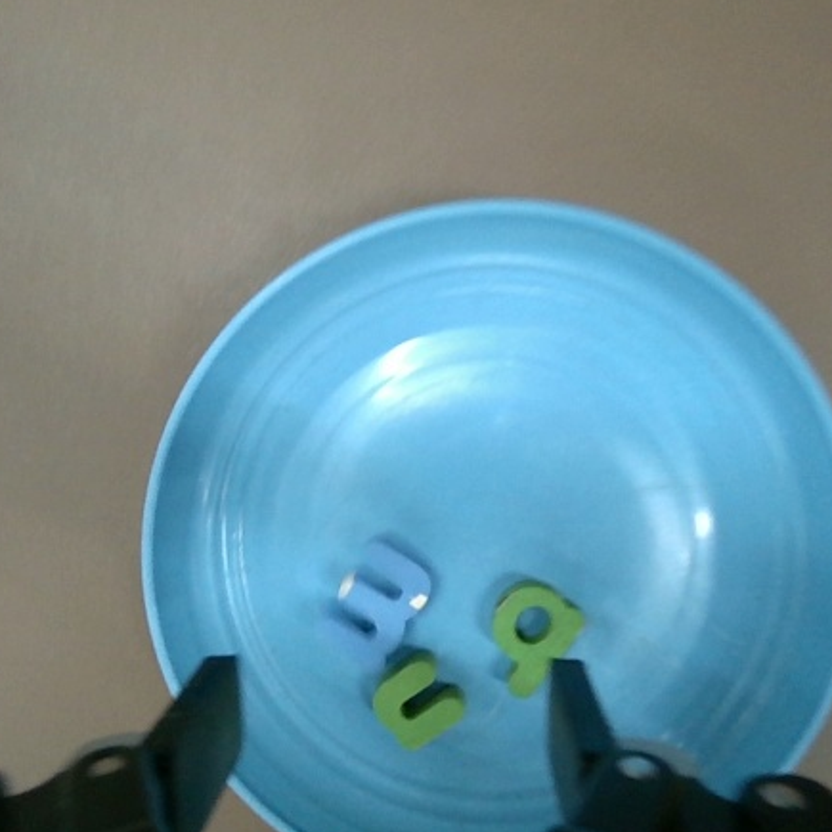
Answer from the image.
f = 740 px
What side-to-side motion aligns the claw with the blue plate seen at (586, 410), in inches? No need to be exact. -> right: 2 in
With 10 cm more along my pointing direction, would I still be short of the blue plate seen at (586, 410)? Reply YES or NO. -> NO
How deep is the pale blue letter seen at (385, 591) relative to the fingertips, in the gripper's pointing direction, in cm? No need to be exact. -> roughly 6 cm
